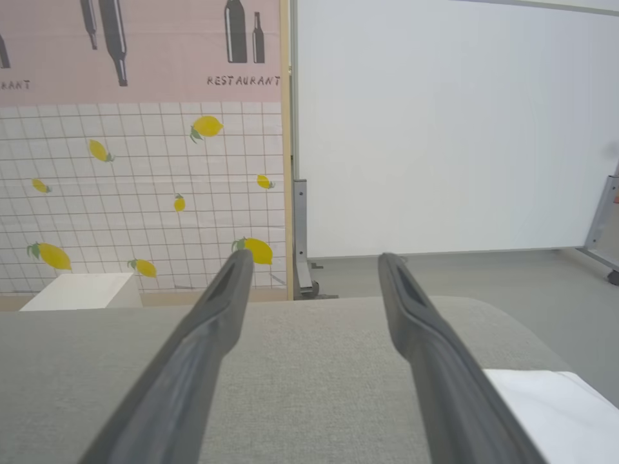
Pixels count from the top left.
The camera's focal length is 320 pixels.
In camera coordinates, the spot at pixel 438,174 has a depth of 42 in.
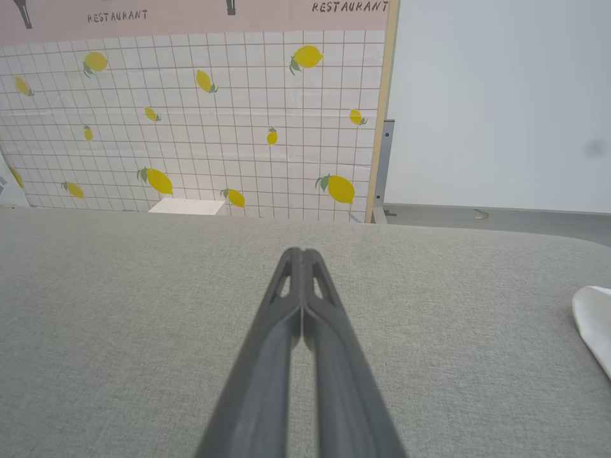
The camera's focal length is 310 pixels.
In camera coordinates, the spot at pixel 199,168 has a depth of 38 in.
